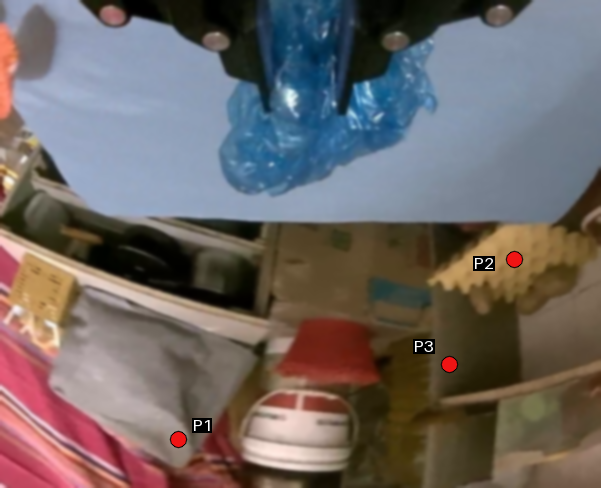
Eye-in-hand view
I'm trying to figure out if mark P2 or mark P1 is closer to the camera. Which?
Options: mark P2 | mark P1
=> mark P2
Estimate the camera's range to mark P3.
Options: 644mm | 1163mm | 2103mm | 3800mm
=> 644mm
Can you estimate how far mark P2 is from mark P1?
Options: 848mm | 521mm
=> 848mm
